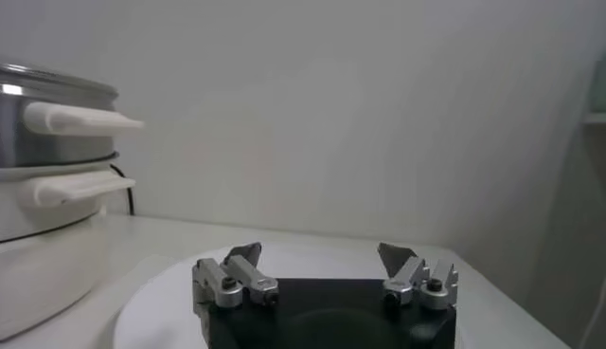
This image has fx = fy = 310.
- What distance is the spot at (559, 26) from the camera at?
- 540 mm
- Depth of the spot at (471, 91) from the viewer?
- 565 mm
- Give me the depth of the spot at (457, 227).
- 605 mm
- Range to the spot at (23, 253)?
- 251 mm
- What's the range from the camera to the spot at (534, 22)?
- 540 mm
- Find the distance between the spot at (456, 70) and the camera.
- 559 mm
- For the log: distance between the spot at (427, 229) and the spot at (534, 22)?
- 413 mm
